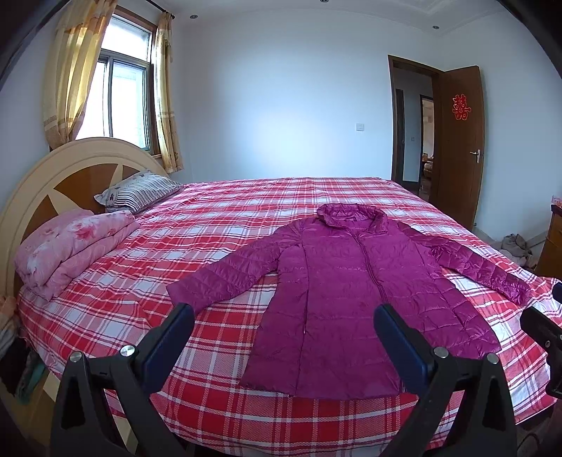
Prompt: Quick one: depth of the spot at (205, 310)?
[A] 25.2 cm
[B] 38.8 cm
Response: B

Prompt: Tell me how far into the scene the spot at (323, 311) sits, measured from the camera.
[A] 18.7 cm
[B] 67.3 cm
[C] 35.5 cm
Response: C

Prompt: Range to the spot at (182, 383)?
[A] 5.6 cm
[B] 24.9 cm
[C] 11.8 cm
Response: B

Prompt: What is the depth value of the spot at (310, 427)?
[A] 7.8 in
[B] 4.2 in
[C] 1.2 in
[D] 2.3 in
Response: A

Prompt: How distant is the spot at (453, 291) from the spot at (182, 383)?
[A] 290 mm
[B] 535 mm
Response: B

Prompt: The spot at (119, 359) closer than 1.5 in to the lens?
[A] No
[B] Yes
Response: A

